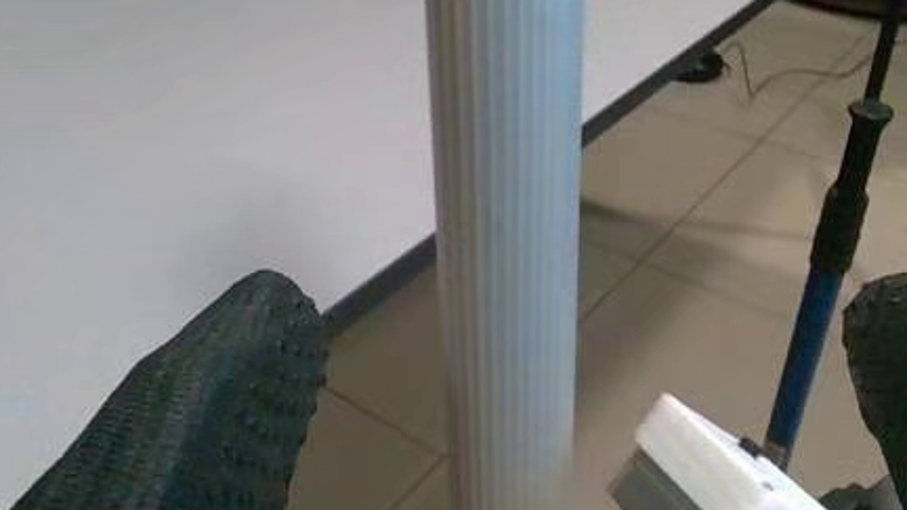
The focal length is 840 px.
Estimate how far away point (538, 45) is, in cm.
8.3
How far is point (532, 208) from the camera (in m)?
0.092
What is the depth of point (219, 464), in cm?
7.0
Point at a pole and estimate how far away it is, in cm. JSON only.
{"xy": [502, 173], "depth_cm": 9.0}
